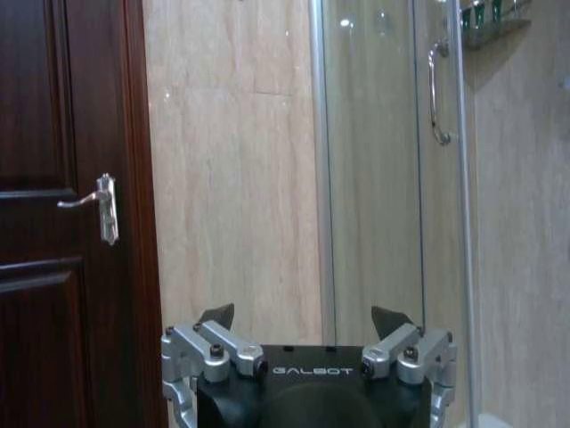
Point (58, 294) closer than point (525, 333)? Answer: Yep
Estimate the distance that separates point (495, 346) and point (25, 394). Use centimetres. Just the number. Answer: 158.7
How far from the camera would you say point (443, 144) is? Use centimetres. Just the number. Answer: 56.4
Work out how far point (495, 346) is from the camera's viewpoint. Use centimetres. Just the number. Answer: 119.2
